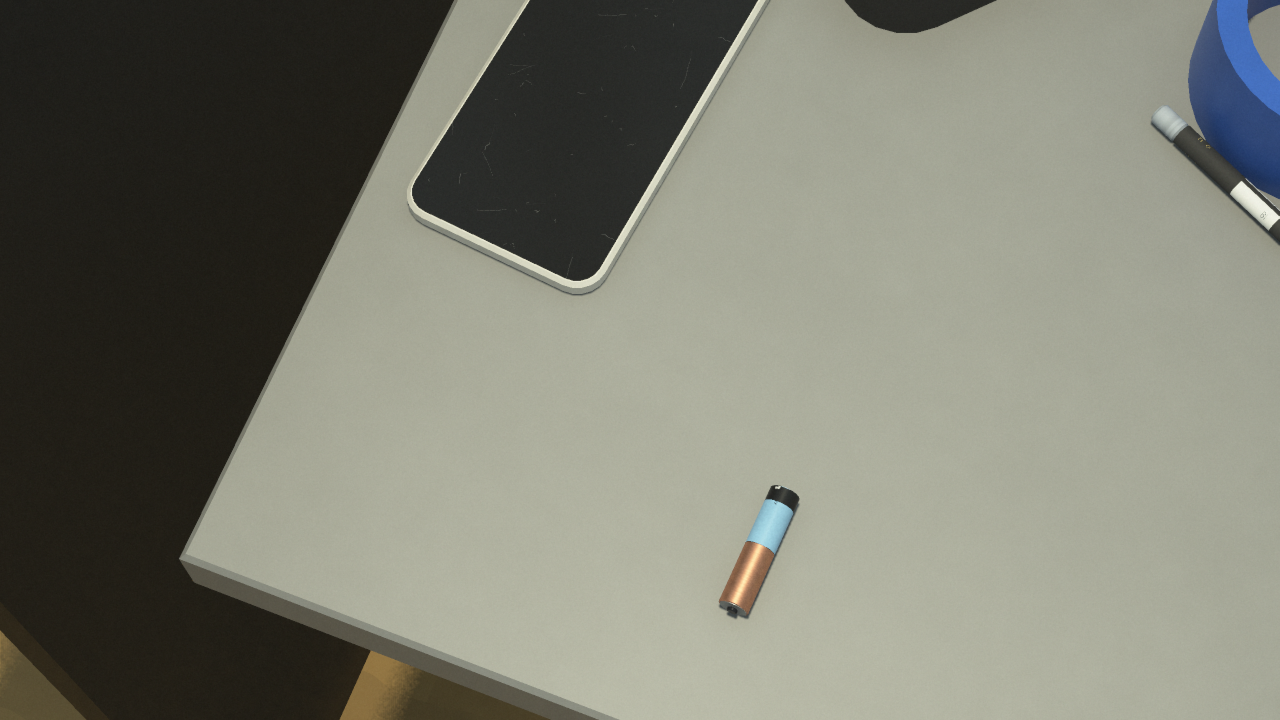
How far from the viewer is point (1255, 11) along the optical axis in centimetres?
83.3

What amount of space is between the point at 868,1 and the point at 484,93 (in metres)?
0.14

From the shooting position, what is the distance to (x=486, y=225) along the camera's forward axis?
799 millimetres

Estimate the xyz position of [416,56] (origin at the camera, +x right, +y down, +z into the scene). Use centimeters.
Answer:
(-11.6, -15.8, 119.0)

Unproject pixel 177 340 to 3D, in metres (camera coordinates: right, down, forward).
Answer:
(-0.202, -0.009, 0.998)

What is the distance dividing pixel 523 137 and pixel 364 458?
0.13m

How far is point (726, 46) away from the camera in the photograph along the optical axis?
82.6cm

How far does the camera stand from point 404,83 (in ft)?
3.89

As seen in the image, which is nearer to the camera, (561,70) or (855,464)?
(855,464)

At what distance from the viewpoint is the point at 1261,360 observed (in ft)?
2.57

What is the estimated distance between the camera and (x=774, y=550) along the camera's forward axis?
2.466ft

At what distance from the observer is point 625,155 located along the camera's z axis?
31.85 inches

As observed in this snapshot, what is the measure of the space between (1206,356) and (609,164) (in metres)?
0.22

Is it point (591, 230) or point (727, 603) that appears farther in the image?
point (591, 230)

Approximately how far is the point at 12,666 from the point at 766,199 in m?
0.91

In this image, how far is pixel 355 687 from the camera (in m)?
1.53

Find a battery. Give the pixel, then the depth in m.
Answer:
[759,550], 0.748 m

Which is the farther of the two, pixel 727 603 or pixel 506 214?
pixel 506 214
